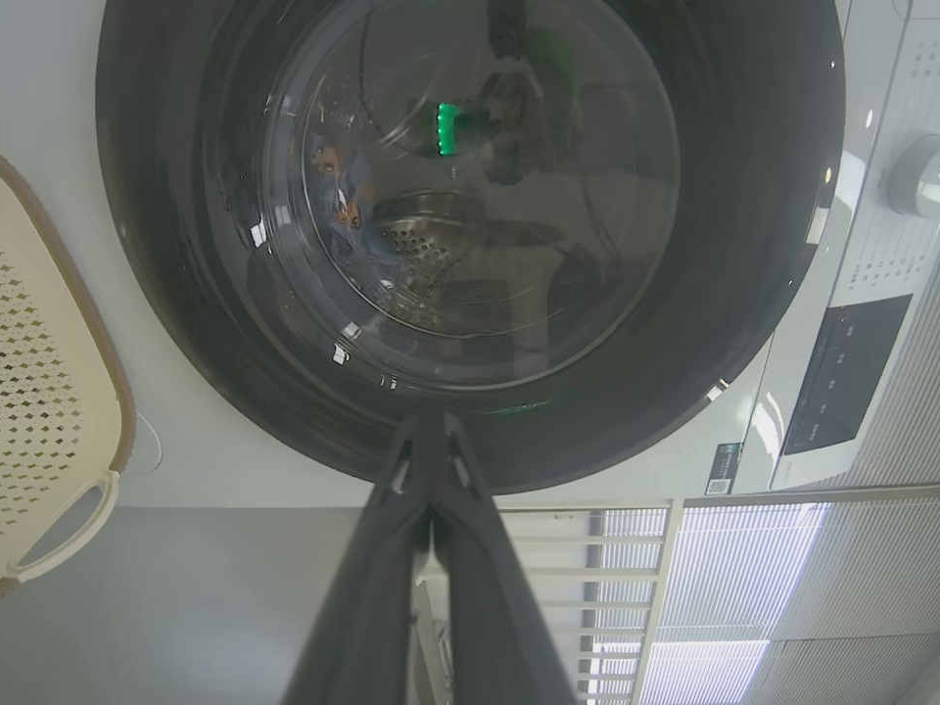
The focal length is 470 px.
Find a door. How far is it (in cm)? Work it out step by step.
Position in the image: (189, 246)
Opposite edges: (122, 247), (804, 247)
Apparent size = 804 - 122 = 682 px
Real size ~ 44.8 cm
Depth = focal length * real size / apparent size = 470 * 44.8 / 682 = 30.9 cm
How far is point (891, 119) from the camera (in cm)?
27.9
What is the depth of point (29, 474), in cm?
38.8
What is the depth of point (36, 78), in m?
0.310
